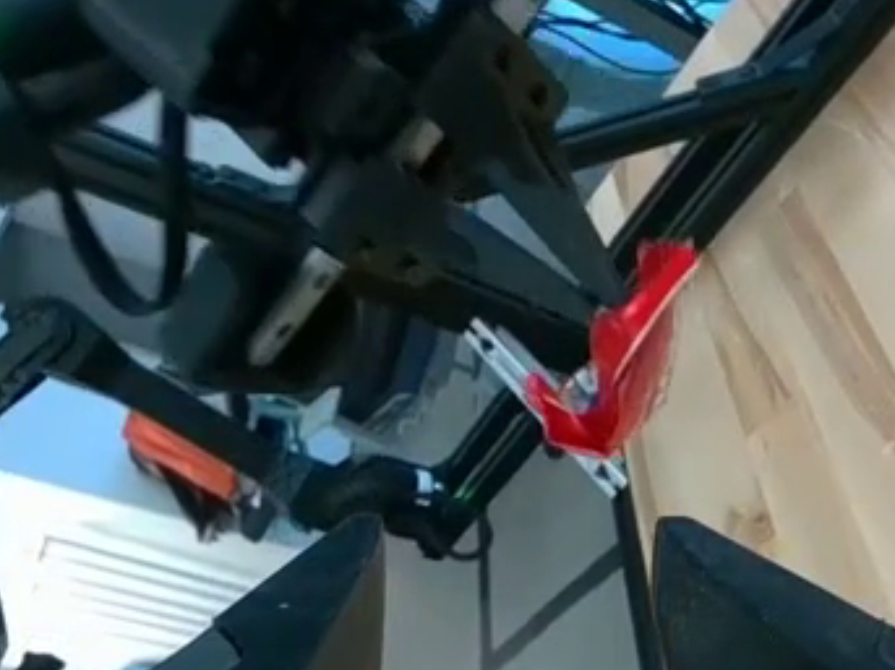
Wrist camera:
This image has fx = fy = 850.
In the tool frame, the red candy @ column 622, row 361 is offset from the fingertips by 2.5 centimeters right, 0.2 centimeters up and 8.3 centimeters forward.
